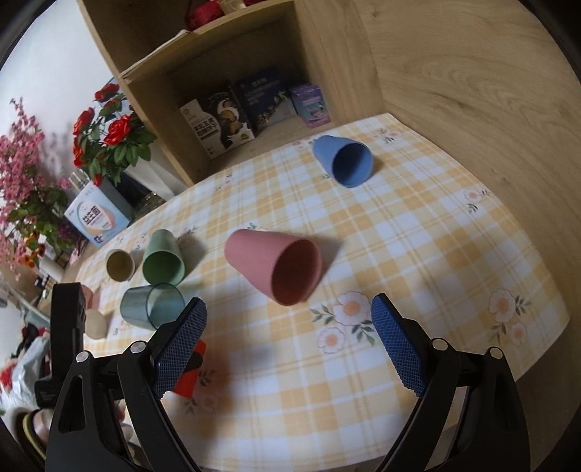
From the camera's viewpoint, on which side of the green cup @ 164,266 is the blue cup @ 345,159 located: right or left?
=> right
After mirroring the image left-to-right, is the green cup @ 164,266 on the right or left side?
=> right
